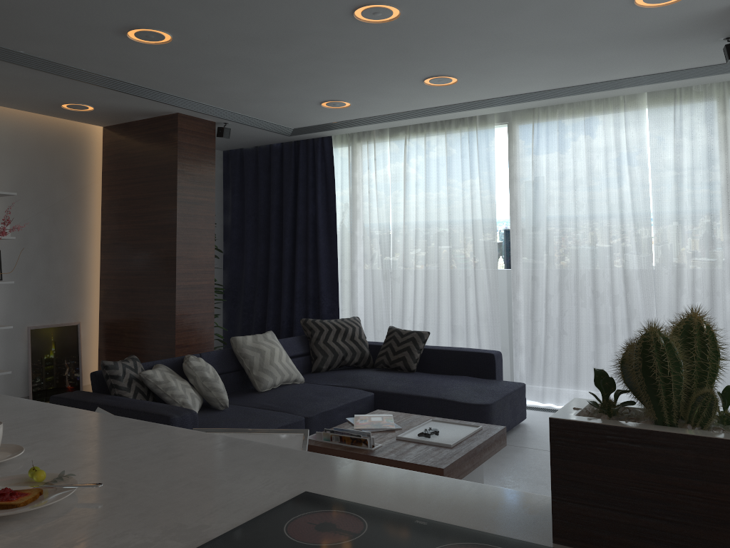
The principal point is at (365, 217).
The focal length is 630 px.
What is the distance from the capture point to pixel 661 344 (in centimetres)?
100

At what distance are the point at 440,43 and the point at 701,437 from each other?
322 centimetres

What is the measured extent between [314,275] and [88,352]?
230cm

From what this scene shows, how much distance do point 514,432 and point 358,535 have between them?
3760 mm

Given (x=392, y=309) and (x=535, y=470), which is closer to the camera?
(x=535, y=470)

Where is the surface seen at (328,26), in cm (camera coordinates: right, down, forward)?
(-20, -108, 354)

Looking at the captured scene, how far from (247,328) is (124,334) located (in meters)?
1.64

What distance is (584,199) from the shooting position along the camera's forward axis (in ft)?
17.4

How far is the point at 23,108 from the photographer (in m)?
5.31

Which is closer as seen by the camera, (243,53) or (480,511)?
(480,511)

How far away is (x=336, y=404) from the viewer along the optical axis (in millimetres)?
4154

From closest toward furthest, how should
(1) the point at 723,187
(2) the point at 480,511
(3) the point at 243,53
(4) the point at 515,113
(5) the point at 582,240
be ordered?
1. (2) the point at 480,511
2. (3) the point at 243,53
3. (1) the point at 723,187
4. (5) the point at 582,240
5. (4) the point at 515,113

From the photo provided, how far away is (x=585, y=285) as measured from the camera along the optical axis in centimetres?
526

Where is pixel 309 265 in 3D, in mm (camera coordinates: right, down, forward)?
(-594, 502, 6685)

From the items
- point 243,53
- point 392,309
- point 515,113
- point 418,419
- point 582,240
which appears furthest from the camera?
point 392,309

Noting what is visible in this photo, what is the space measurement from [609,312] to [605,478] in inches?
175

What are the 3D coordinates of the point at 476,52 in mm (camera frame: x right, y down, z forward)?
(711, -1052, 4011)

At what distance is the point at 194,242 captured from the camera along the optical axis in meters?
5.61

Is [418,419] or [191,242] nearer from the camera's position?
[418,419]

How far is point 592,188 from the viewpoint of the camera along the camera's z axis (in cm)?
519

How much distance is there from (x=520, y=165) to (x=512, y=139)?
251 mm

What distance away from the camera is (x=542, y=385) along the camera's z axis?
17.5 ft

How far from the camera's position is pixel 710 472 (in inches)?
36.6
